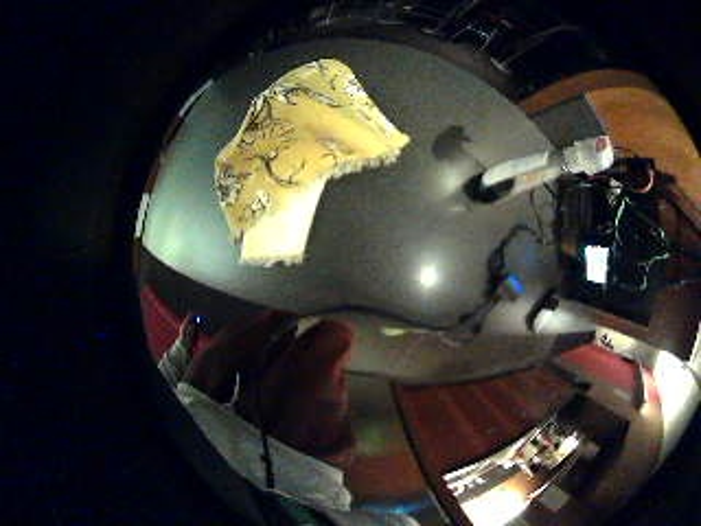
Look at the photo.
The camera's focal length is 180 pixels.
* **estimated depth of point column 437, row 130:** 27 centimetres.
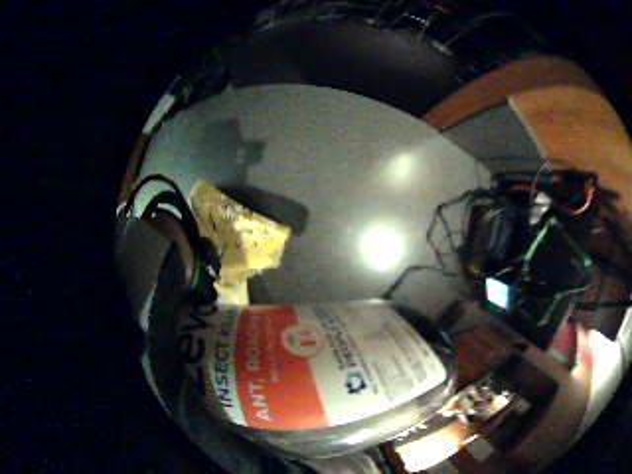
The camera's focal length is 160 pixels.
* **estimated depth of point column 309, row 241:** 31 centimetres.
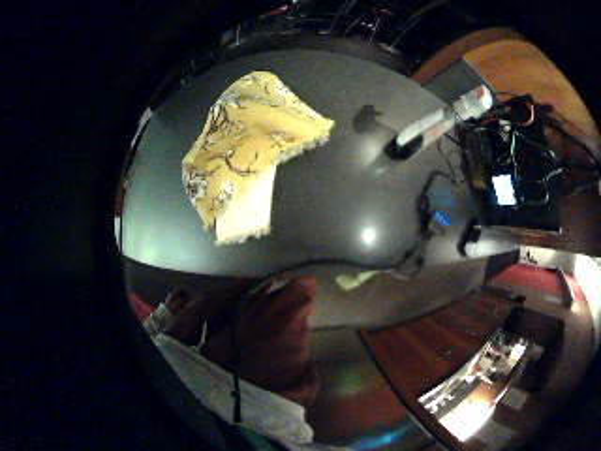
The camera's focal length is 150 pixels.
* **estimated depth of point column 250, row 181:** 23 centimetres.
